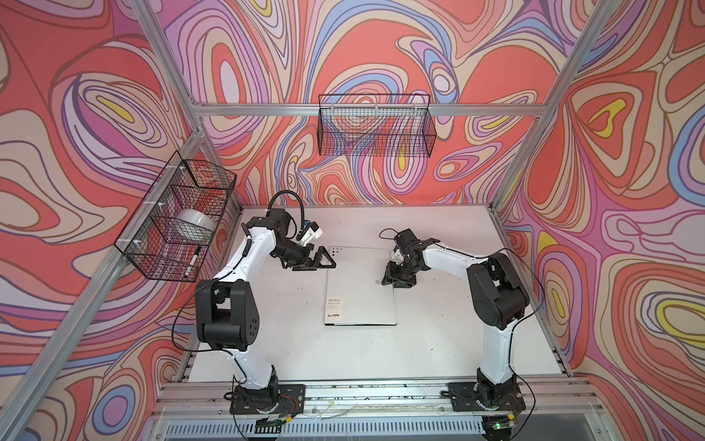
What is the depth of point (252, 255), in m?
0.551
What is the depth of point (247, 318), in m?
0.481
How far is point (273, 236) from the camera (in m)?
0.638
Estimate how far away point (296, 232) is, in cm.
78.4
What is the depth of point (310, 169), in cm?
113.5
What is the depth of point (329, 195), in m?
1.239
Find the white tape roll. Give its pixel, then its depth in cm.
(202, 221), 75.0 cm
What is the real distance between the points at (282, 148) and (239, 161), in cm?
19.1
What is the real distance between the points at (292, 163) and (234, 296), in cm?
75.9
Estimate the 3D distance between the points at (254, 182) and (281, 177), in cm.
12.4
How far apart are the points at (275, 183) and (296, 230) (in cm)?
48.1
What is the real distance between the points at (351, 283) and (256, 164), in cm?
62.7
